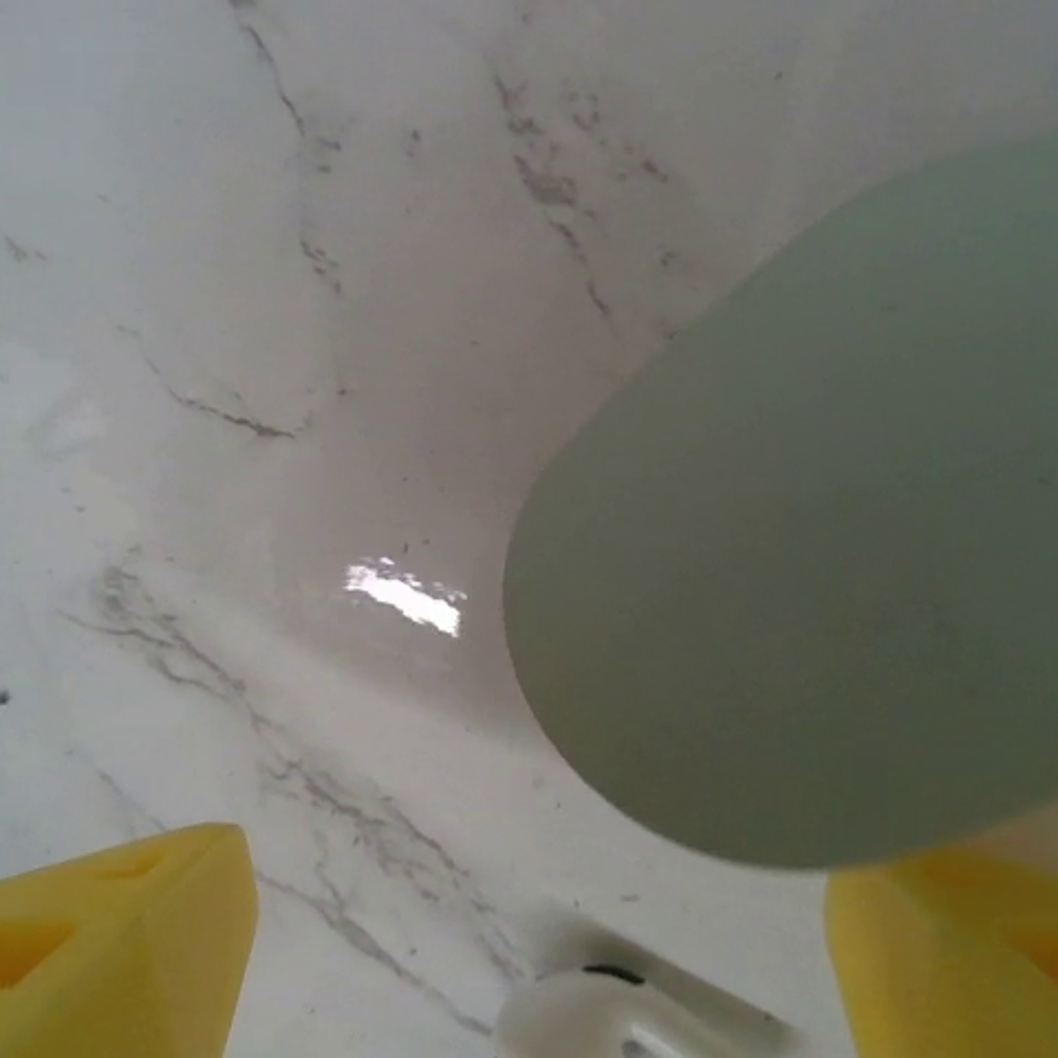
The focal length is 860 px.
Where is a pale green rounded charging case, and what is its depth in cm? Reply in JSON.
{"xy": [889, 508], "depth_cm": 6.9}
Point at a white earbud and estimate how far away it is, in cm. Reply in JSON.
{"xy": [635, 1019], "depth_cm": 10.6}
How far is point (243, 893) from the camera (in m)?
0.090
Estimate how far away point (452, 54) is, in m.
0.081
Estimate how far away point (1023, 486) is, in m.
0.065
